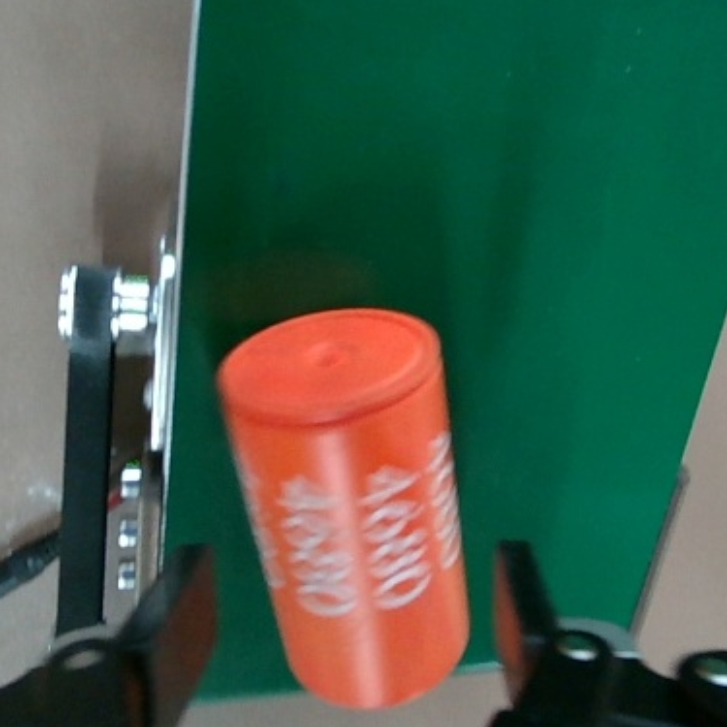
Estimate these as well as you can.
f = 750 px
[INFO] the orange numbered cylinder @ column 351, row 499 real width (cm): 4
[INFO] longest extent of the orange numbered cylinder @ column 351, row 499 (cm): 9
